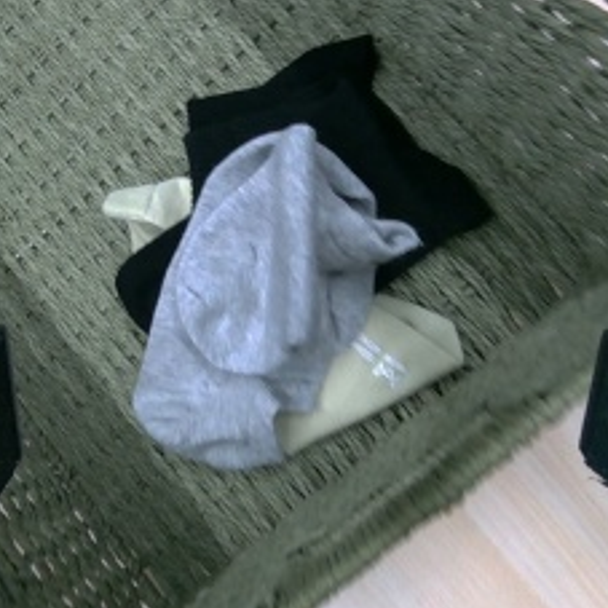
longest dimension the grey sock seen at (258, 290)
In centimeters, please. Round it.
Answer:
14
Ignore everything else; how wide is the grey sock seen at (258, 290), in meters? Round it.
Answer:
0.08
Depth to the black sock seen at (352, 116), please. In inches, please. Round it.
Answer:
9
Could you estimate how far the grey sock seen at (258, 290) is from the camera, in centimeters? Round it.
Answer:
23
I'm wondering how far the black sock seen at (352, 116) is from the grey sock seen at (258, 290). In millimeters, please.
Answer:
83
